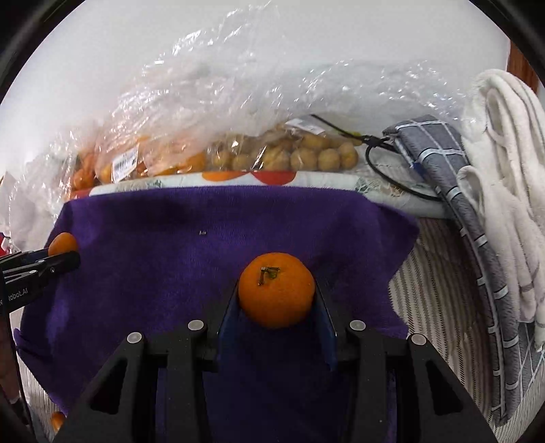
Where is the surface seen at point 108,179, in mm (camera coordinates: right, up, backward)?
(-224, 71, -207)

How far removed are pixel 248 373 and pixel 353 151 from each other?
0.214 meters

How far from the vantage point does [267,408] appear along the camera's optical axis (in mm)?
90

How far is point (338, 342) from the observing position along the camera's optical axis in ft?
0.228

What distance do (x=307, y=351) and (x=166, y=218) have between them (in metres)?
0.149

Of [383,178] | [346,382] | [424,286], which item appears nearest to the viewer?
[346,382]

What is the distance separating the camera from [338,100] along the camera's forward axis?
14.6 centimetres

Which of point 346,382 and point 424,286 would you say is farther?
point 424,286

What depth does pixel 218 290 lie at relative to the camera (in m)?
0.135

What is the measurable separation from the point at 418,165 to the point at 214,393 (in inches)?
9.51

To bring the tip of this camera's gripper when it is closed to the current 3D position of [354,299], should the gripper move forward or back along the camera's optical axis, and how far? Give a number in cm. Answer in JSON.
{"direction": "back", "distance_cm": 2.5}

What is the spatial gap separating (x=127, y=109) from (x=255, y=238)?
0.809ft

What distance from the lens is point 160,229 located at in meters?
0.164

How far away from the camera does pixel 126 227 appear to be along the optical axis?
0.542 ft

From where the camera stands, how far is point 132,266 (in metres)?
0.147

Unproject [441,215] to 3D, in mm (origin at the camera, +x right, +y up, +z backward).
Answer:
(163, 16, -160)

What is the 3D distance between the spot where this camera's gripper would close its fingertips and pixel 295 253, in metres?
0.028

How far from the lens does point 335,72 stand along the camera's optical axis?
0.128 m

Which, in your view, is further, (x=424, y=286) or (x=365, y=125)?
(x=365, y=125)

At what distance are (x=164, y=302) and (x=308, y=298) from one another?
104 mm

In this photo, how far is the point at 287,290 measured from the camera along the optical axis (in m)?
0.097

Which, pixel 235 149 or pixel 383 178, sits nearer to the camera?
pixel 383 178

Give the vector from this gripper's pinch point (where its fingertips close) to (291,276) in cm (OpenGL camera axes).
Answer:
(0.6, 1.5, 2.9)

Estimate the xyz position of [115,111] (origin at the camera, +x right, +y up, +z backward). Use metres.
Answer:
(-0.218, 0.162, -0.185)

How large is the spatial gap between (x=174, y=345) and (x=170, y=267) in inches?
3.84

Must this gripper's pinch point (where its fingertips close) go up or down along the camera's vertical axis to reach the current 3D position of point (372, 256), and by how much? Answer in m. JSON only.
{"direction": "up", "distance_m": 0.022}

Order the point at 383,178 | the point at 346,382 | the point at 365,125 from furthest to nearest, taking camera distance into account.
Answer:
the point at 365,125 > the point at 383,178 > the point at 346,382
